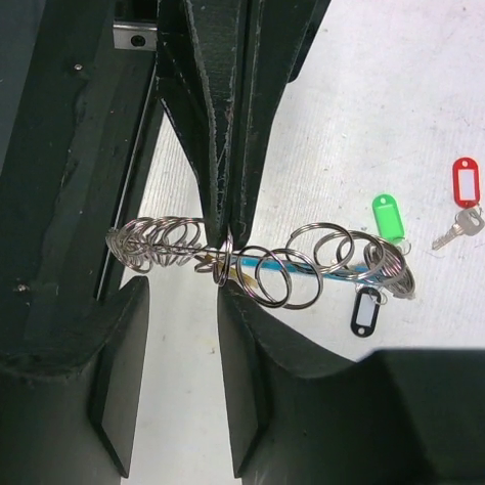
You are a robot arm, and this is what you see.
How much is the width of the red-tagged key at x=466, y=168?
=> approximately 2.4 centimeters
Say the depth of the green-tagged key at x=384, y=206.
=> approximately 38.8 centimeters
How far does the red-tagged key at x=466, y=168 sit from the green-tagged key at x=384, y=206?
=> approximately 8.6 centimeters
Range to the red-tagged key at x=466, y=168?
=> approximately 38.3 centimeters
